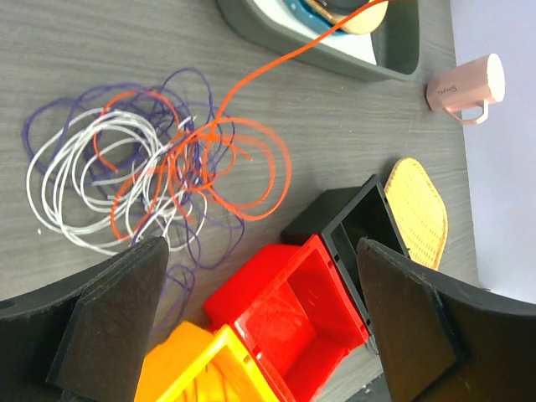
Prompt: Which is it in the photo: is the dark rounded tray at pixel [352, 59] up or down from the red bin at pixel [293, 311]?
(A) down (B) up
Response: B

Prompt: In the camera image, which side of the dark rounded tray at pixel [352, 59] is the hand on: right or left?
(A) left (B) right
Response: A

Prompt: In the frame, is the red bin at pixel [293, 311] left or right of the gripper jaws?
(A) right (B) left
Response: A

